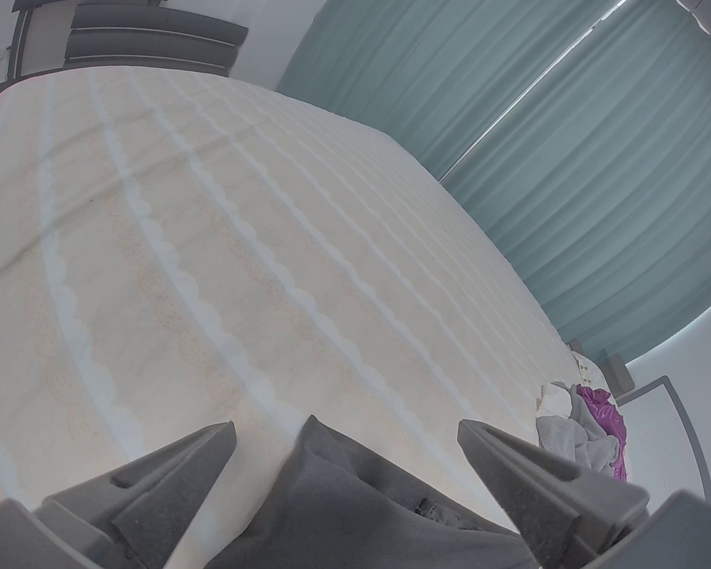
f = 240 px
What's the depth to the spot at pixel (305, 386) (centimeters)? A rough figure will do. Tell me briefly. The spot at pixel (305, 386) sits 16 cm from the camera.
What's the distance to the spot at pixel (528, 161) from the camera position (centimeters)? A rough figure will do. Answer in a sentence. The spot at pixel (528, 161) has a depth from the camera of 110 cm.
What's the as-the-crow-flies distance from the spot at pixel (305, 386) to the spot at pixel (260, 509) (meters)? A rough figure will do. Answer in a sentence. The spot at pixel (260, 509) lies at a distance from the spot at pixel (305, 386) of about 0.08 m.
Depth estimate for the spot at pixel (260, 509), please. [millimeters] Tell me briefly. The depth of the spot at pixel (260, 509) is 88 mm.
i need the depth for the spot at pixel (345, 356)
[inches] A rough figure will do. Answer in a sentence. The distance from the camera to the spot at pixel (345, 356) is 8 in.
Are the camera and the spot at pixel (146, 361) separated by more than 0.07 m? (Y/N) Y
